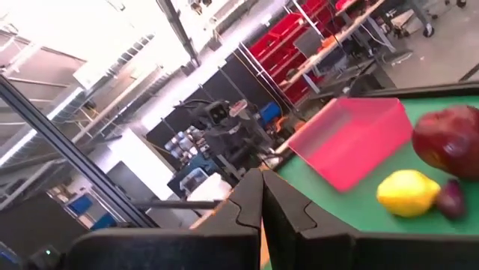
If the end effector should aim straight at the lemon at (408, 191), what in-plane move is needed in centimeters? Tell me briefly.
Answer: 18.8 cm right and 10.6 cm down.
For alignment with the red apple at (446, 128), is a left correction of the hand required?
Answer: no
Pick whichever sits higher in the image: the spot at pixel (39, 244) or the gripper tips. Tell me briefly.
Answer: The gripper tips are higher in the image.
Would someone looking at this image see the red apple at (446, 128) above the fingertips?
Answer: Yes.
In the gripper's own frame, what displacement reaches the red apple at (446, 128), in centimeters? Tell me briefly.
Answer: It's 21.4 cm right, 2.9 cm down and 15.4 cm forward.
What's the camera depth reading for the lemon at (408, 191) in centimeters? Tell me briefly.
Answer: Somewhere near 28.5 cm.
